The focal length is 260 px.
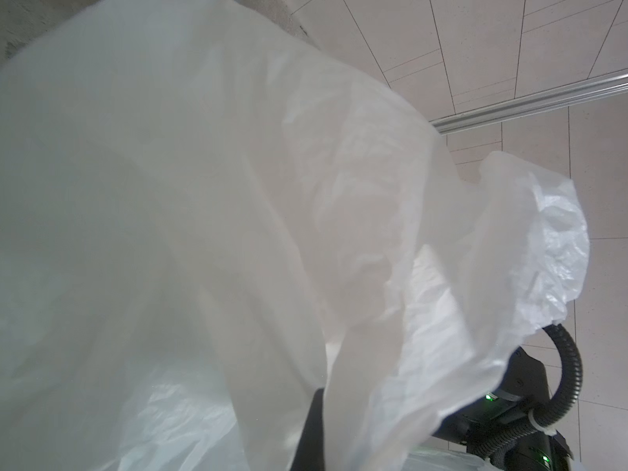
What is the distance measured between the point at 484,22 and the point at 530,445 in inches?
23.92

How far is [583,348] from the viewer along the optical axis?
0.579 m

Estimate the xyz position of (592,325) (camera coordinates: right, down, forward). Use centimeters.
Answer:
(65.7, 19.6, 57.4)

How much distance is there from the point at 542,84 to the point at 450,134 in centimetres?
21.6

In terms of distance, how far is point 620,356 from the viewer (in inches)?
21.47

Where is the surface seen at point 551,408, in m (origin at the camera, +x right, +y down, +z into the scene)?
(0.173, 0.117, 0.176)

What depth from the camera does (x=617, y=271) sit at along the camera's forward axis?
0.562 metres

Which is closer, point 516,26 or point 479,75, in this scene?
point 516,26

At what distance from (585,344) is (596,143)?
448 millimetres

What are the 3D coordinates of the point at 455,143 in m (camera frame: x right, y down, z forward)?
(0.413, -0.250, 0.754)

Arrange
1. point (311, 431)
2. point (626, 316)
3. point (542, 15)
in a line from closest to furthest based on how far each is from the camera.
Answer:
point (311, 431) < point (542, 15) < point (626, 316)

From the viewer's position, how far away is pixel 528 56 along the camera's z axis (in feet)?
1.762

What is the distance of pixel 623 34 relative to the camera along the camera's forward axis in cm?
48.1

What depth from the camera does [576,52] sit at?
0.521 m

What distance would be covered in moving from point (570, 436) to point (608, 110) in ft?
2.390

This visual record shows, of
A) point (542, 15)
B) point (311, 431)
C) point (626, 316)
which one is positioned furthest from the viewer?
point (626, 316)

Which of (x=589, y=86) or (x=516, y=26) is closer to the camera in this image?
(x=516, y=26)

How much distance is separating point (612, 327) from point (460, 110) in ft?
1.991

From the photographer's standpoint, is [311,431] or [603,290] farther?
[603,290]

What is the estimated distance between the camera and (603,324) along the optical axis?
56.4 centimetres

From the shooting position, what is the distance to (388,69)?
59.7 centimetres

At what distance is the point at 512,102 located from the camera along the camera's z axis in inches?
26.03

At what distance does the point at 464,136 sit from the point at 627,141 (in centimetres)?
33.8
